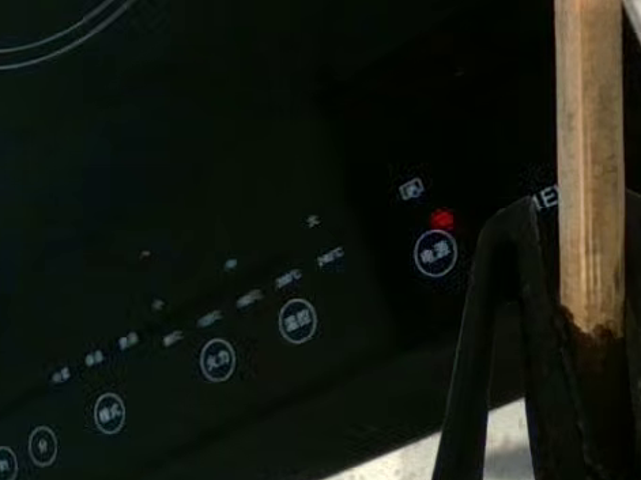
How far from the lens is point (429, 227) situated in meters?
0.243

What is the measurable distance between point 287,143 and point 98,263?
0.084m

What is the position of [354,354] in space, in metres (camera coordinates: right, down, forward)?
(0.010, 0.032, 0.253)

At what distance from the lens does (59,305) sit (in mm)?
326

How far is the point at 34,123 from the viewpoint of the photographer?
34.3cm

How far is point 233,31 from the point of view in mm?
292

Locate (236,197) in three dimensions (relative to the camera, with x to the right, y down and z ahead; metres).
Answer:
(-0.025, -0.013, 0.284)

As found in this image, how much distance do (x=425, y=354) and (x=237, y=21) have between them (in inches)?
4.92

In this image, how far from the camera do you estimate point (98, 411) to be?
31.0cm

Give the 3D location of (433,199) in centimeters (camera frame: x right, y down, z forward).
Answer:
(3.1, -1.1, 24.3)

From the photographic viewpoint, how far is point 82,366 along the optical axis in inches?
12.47

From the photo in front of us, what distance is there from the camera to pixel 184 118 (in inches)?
11.84

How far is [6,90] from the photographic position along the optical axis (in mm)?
353

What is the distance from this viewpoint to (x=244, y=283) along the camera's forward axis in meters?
0.279
